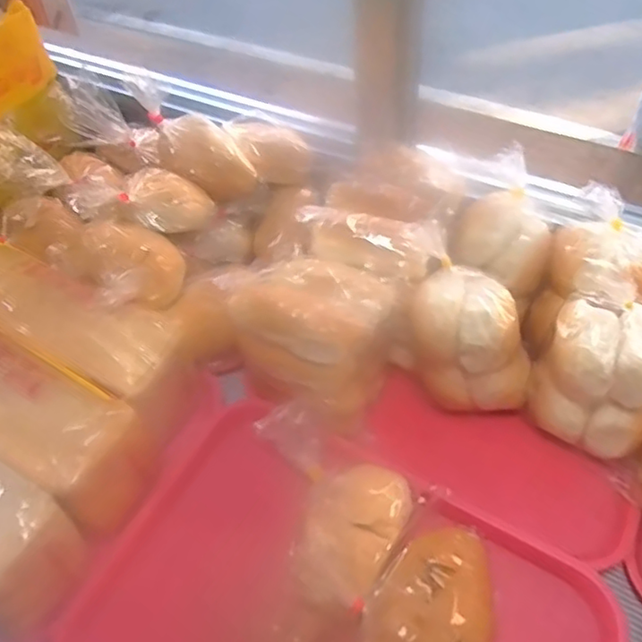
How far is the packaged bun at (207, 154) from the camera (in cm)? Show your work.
Endpoints: (159, 125), (256, 188)
Actual size ≈ 14.4 cm
Size in pixels = √((256 - 159)² + (188 - 125)²) = 116 px
Focal length ≈ 610 px
Distance from the camera = focal length · actual size / size in pixels = 610 · 14.4 / 116 = 75.7 cm
